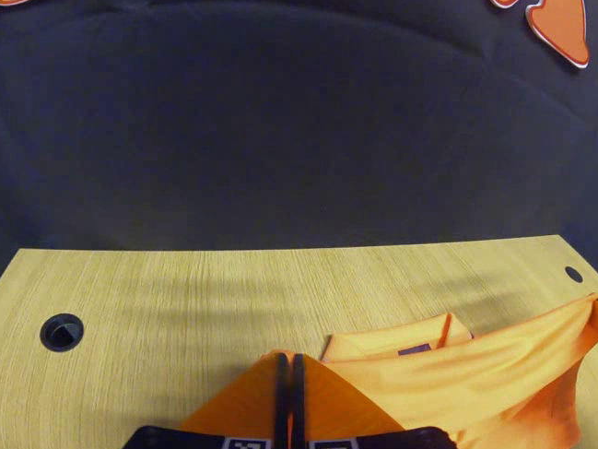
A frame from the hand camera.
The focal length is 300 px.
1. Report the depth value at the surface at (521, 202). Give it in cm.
40.4
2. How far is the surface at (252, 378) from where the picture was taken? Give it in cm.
10.9
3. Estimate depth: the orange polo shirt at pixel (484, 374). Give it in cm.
19.7
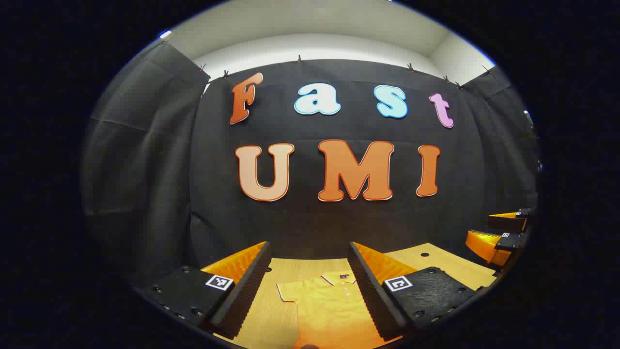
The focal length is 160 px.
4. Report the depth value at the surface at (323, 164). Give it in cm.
75.7
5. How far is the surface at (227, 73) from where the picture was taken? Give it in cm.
76.4
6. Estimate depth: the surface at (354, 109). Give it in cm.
72.9
